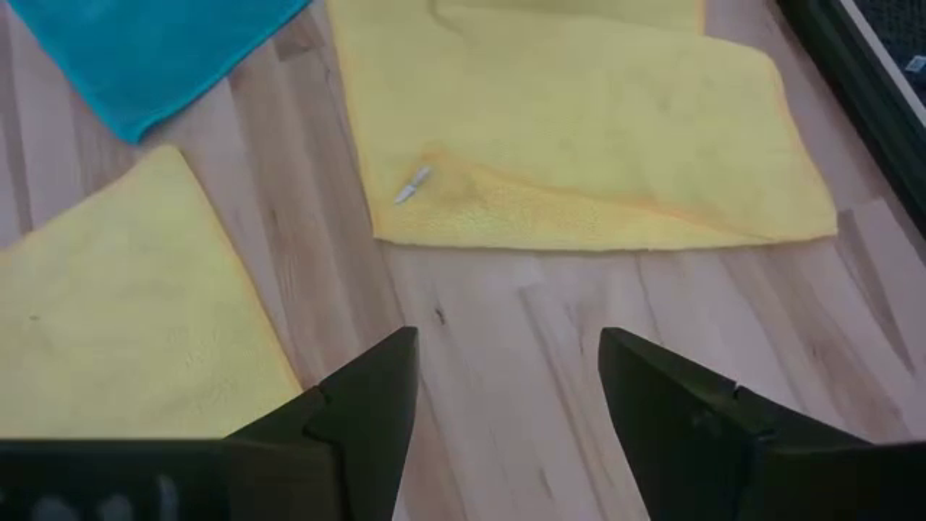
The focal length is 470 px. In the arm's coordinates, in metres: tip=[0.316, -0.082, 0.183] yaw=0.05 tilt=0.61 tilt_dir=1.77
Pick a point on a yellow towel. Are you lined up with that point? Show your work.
Yellow towel: at (599, 130)
Where the gripper would land if it went straight down: (514, 366)
Error right in the picture: about 0.064 m
Error up in the picture: about 0.159 m
Picture right, in the arm's axes = (cos(yaw), sin(yaw)) = (cos(0.05), sin(0.05)) = (0.999, 0.050)
Picture up, in the arm's axes = (-sin(yaw), cos(yaw)) = (-0.050, 0.999)
Move = error right * picture right + error up * picture up = 0.064 * (0.999, 0.050) + 0.159 * (-0.050, 0.999) = (0.056, 0.162) m
Goal = tip + move = (0.316, -0.082) + (0.056, 0.162) = (0.372, 0.080) m
Length of the move = sqrt(0.056^2 + 0.162^2) = 0.171 m
Lined up (within 0.02 m)? 0.171 >= 0.02, so no
